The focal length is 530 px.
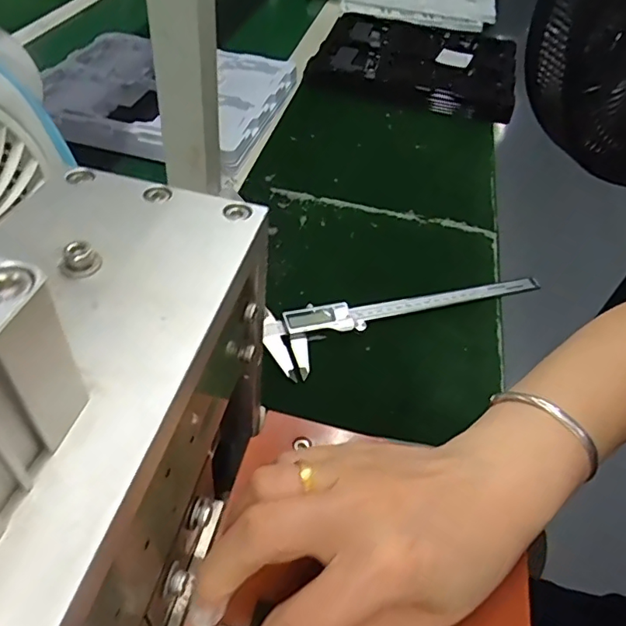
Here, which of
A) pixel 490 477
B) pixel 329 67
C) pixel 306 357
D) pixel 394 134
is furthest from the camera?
pixel 329 67

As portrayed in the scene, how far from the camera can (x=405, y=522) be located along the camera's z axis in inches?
7.81

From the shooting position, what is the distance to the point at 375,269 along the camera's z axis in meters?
0.530

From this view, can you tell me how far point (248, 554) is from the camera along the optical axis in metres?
0.183

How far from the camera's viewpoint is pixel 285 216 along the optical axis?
578mm

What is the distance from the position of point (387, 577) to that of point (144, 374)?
0.116 meters

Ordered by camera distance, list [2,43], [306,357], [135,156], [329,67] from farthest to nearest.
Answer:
[329,67] > [135,156] > [306,357] > [2,43]

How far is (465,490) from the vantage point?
0.222 meters

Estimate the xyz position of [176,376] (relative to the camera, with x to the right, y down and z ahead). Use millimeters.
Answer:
(-35, 16, 135)

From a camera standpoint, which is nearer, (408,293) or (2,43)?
(2,43)

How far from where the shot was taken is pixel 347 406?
419mm

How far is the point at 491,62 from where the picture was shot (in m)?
0.893

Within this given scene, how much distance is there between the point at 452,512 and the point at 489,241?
1.402ft

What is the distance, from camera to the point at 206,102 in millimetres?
443

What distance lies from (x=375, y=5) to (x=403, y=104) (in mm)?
416

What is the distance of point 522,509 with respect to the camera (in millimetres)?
222

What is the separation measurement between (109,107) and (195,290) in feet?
2.042

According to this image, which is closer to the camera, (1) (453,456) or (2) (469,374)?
(1) (453,456)

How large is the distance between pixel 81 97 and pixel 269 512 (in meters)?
0.672

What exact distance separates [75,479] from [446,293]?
1.434ft

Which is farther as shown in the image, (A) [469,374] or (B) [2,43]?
(A) [469,374]

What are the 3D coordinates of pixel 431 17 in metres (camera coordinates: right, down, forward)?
(0.230, -0.573, 1.019)

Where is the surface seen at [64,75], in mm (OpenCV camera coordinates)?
(-342, -327, 714)
